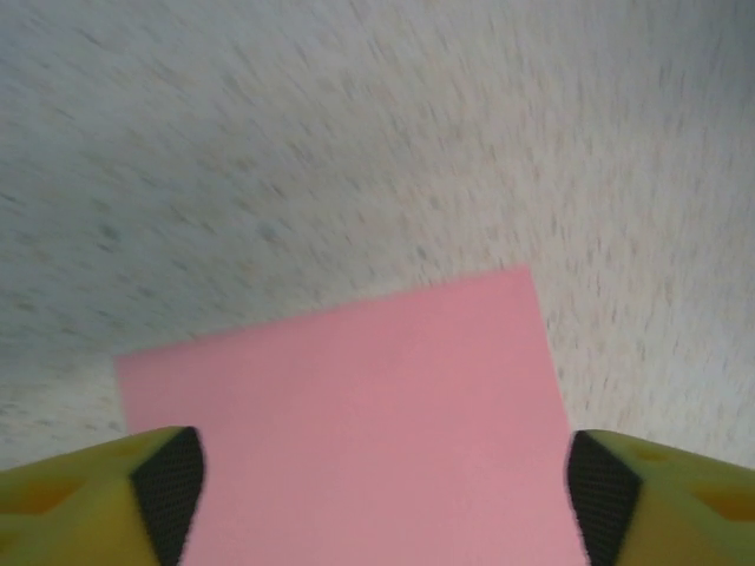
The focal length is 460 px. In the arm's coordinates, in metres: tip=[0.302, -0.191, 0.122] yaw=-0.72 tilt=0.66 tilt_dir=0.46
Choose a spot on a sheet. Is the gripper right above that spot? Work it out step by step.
Sheet: at (353, 412)
Where the gripper would land: (310, 393)
Error right in the image ≈ 0.019 m
Error up in the image ≈ -0.008 m
Image right, in the arm's axes = (cos(yaw), sin(yaw)) = (cos(-0.72), sin(-0.72)) = (0.752, -0.659)
Image up, in the arm's axes = (-sin(yaw), cos(yaw)) = (0.659, 0.752)
Move = error right × image right + error up × image up = 0.019 × (0.752, -0.659) + (-0.008) × (0.659, 0.752) = (0.009, -0.019) m
Goal = tip + move = (0.302, -0.191) + (0.009, -0.019) = (0.311, -0.210) m
Distance to move = √(0.009² + (-0.019)²) = 0.021 m
Lined up (within 0.02 m)? 0.021 ≥ 0.02, so no
